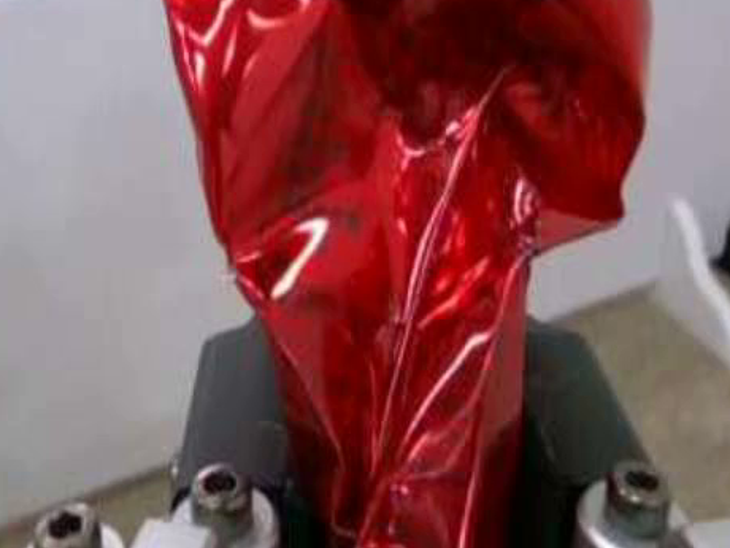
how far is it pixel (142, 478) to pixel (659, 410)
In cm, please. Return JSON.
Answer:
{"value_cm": 57.8}
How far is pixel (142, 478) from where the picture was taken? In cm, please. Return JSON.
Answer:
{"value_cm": 80.4}
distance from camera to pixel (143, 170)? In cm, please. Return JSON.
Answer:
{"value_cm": 69.7}
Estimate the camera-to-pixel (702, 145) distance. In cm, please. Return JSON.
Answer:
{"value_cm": 98.4}
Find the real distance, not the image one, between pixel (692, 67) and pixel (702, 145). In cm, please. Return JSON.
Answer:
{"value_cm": 8.4}
